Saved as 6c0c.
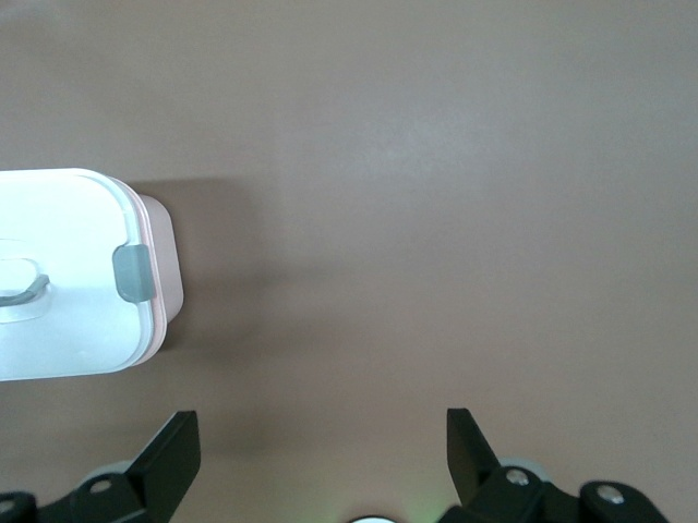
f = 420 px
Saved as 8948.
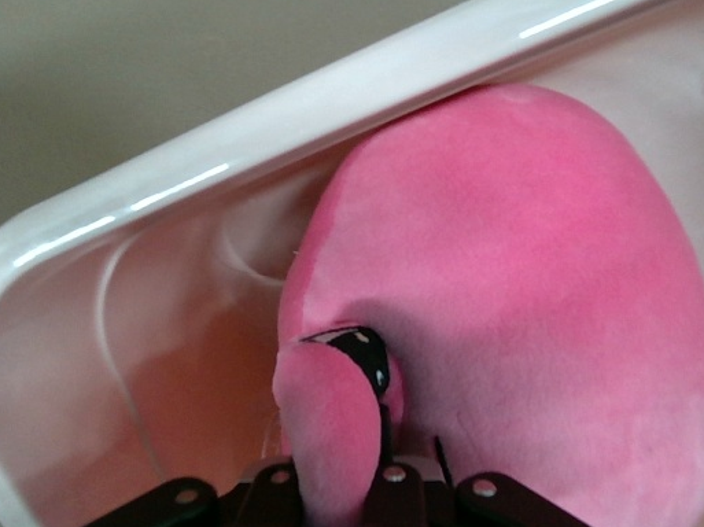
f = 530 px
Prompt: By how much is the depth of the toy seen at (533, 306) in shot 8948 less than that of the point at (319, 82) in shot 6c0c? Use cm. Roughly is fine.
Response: 45

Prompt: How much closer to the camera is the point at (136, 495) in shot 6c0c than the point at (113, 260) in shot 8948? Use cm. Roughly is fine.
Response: 8

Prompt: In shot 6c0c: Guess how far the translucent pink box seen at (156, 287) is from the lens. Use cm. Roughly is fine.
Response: 52

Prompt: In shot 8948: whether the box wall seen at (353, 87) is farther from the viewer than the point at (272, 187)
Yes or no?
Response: no

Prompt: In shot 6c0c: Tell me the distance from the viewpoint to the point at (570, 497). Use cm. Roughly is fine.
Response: 10

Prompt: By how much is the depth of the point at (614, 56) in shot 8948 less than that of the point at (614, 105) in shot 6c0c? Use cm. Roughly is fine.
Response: 39

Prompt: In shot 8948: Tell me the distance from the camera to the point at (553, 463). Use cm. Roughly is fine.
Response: 15

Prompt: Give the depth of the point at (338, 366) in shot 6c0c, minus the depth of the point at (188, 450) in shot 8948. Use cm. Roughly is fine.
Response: 45

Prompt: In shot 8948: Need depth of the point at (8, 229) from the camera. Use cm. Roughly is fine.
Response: 14

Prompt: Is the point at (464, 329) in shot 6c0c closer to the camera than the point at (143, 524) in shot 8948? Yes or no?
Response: no

